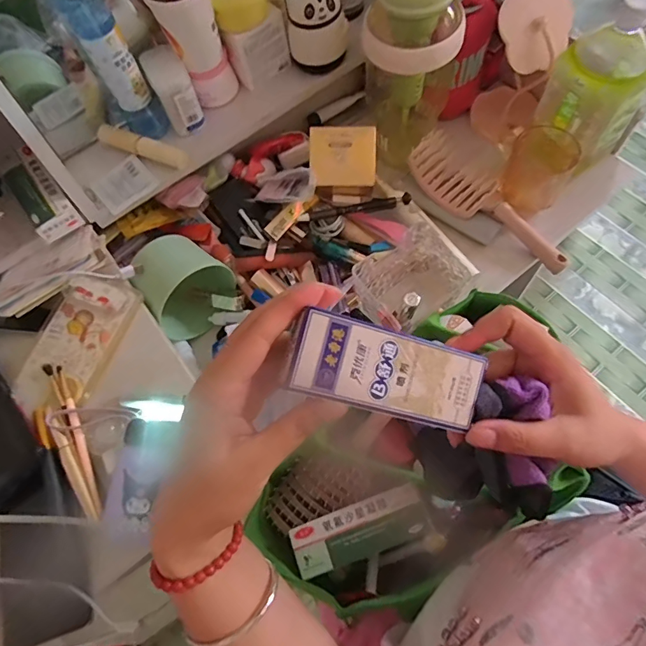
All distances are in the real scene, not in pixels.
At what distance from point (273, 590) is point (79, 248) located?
0.390 meters

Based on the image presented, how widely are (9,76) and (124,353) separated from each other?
505mm

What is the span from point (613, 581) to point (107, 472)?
1.240ft

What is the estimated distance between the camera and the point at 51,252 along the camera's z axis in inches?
19.26

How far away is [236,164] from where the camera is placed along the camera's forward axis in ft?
2.026

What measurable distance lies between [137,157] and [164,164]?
0.130ft

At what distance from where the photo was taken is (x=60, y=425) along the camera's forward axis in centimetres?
40.1

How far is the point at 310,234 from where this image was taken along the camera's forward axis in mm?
562

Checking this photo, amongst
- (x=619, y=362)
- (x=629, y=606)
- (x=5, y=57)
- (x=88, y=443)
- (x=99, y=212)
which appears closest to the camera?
(x=629, y=606)

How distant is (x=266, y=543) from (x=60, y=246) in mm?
385

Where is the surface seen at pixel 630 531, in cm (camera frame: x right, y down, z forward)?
(16.9, 11.5, 24.5)

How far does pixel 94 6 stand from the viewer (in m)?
0.441

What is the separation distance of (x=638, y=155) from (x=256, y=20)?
1.317 m

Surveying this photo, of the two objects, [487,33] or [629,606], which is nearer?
[629,606]

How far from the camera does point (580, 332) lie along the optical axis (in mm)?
1160

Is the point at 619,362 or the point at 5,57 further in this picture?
the point at 619,362

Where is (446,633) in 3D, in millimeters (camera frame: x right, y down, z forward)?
(78, 195, 280)

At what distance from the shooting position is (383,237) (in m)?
0.563

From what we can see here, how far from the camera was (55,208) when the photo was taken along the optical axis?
0.477 meters

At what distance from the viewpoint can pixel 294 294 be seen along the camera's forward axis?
23.6 centimetres

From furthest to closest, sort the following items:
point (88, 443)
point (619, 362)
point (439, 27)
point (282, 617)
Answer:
point (619, 362) > point (439, 27) > point (88, 443) > point (282, 617)

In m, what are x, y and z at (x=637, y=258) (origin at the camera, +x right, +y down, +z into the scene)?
(0.865, -0.178, 1.226)

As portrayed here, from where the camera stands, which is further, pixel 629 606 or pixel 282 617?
pixel 282 617
